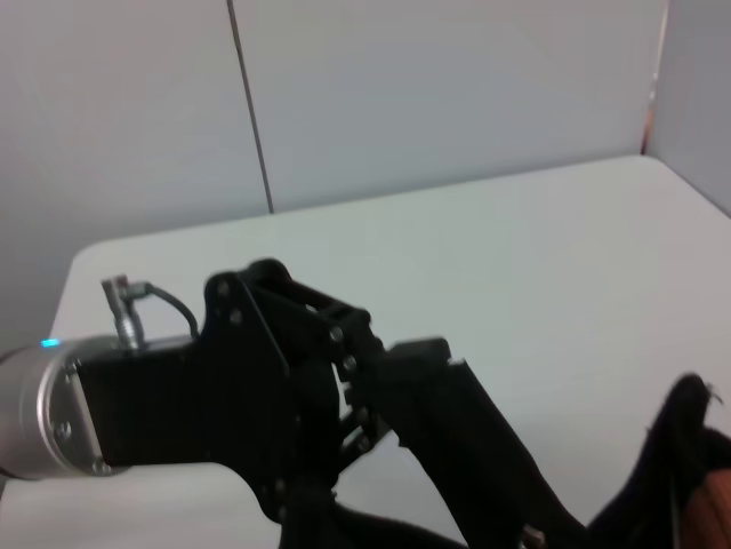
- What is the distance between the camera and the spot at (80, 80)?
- Around 0.591 meters.
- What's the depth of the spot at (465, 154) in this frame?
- Around 0.695 meters.
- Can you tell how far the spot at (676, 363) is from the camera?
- Around 0.471 meters.
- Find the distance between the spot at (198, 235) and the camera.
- Around 0.656 meters.
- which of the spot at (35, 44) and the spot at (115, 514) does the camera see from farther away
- The spot at (35, 44).
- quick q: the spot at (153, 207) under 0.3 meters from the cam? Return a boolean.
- False
